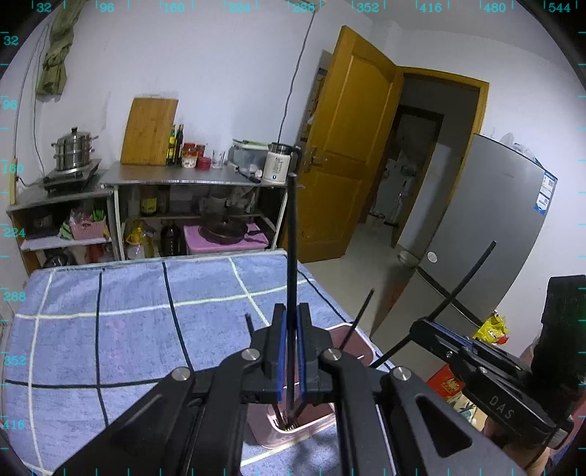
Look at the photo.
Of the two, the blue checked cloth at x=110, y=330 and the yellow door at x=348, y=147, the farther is the yellow door.
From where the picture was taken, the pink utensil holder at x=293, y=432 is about 174mm away.
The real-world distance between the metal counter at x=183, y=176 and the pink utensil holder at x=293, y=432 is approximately 1196mm.
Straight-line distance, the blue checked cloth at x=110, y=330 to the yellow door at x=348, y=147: 1711mm.
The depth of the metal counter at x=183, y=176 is 1054mm.
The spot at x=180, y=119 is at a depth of 1139mm.
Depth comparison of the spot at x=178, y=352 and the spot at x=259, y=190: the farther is the spot at x=259, y=190.
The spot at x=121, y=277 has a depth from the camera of 391mm.
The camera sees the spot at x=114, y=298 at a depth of 345mm.
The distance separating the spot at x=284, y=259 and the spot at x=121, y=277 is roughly 421mm.
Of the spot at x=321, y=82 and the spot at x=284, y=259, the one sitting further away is the spot at x=321, y=82.
